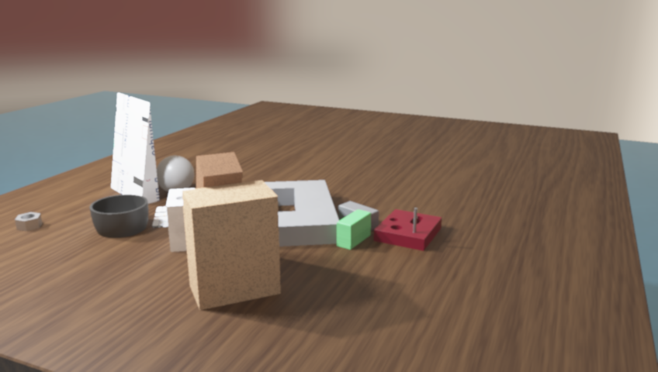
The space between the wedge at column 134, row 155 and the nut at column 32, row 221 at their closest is 5.9 inches.
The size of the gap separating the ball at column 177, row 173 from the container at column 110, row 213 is 3.7 inches.
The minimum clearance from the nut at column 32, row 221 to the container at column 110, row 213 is 3.4 inches.
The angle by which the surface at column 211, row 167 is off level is 21 deg.
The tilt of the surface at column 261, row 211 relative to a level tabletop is 90 deg.
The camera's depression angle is 19 deg.
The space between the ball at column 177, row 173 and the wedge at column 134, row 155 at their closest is 0.4 inches.
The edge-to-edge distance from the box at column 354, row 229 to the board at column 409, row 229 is 0.4 inches.
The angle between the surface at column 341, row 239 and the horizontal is 90 deg.
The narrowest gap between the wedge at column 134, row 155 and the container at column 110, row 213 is 2.3 inches.
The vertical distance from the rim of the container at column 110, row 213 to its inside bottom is 1.3 inches.
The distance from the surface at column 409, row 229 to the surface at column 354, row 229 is 3.3 inches.
